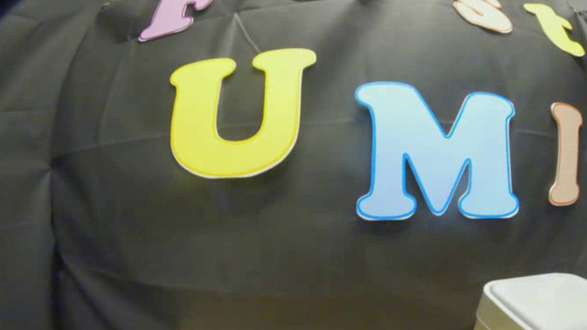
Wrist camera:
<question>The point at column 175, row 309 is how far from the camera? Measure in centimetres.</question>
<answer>about 59.1cm</answer>
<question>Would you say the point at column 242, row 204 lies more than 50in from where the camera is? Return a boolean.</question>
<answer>false</answer>
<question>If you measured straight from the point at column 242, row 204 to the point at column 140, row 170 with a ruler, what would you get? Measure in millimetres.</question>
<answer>about 288mm</answer>
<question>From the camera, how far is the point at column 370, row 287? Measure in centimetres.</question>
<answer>about 52.9cm</answer>
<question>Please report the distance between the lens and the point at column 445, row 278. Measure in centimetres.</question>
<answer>about 49.4cm</answer>
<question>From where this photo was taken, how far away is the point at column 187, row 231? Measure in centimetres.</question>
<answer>about 59.0cm</answer>
